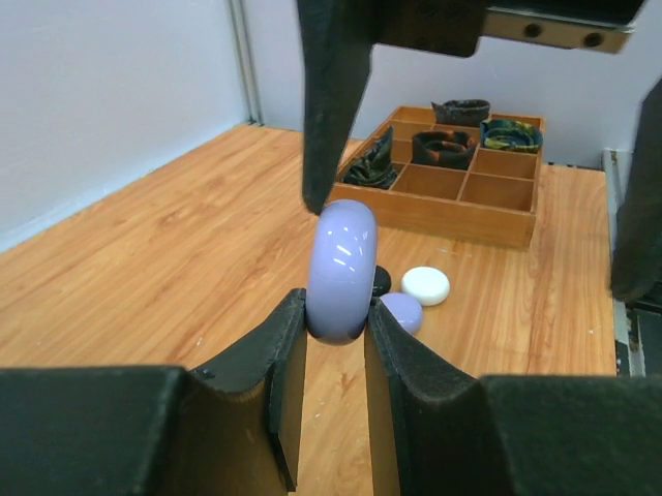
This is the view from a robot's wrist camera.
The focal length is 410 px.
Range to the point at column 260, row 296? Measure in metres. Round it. 0.44 metres
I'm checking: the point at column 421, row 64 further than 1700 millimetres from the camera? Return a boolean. false
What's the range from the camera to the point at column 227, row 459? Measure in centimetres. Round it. 5 centimetres
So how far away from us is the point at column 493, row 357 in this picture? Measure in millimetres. 355 millimetres
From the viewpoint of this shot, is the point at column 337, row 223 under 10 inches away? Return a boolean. true
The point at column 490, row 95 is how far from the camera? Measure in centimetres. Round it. 72 centimetres
